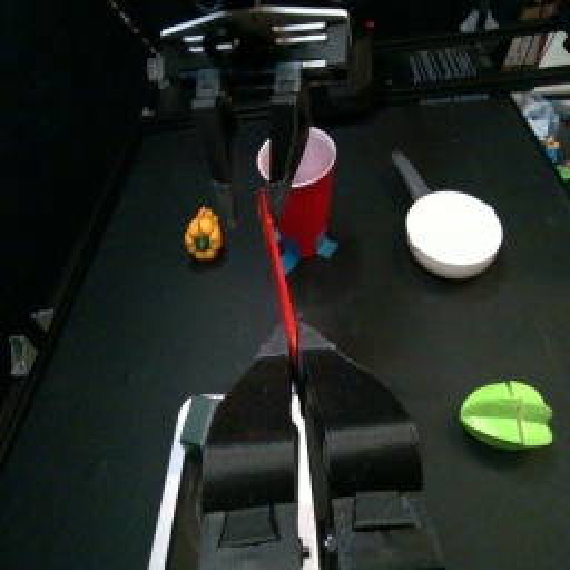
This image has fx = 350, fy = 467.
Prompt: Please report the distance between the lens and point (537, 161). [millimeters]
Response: 587 millimeters

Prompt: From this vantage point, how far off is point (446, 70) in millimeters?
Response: 772 millimeters

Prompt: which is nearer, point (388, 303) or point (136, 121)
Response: point (388, 303)

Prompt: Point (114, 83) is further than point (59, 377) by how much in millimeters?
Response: 251 millimeters

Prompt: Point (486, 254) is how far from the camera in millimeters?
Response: 451 millimeters

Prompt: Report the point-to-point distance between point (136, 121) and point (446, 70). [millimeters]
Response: 703 millimeters

